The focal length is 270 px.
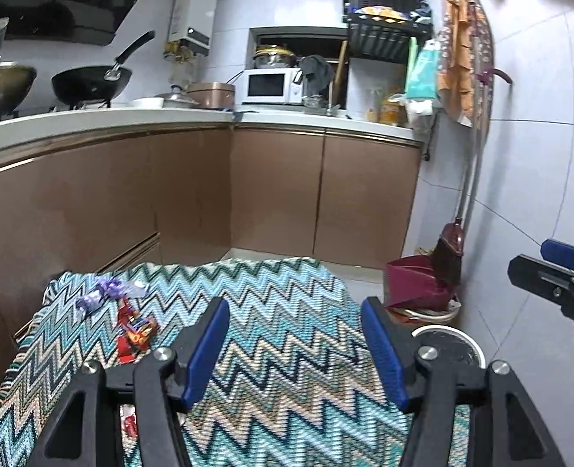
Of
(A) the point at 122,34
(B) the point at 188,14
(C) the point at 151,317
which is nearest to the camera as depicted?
(C) the point at 151,317

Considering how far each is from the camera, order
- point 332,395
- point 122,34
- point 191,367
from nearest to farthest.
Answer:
point 191,367
point 332,395
point 122,34

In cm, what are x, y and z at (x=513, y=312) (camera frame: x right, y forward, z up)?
(58.9, 48.4, -20.9)

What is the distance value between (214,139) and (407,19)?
1069mm

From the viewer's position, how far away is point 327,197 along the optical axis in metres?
1.247

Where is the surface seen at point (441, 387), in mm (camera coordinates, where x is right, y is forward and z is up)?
(44, 57, -44)

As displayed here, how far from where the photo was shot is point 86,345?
0.943 ft

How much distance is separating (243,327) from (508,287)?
0.688m

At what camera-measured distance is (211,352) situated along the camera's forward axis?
0.087 metres

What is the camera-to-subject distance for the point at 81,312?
32.9 centimetres

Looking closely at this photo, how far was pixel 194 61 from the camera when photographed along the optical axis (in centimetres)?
154.1

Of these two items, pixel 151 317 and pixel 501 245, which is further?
pixel 501 245

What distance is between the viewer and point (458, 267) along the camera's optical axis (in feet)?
2.128

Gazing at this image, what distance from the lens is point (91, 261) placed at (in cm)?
51.5

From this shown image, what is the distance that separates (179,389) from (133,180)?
2.359 ft

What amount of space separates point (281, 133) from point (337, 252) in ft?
2.143

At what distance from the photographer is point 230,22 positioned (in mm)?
1444

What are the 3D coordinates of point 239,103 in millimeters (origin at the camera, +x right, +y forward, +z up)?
(-337, 1667, 896)

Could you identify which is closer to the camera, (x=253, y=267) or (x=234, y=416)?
(x=234, y=416)

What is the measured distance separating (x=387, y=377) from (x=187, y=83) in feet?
6.499

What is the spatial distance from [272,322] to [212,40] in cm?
197.3

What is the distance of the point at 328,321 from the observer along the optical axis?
0.406 meters

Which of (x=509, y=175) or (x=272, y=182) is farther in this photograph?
(x=272, y=182)
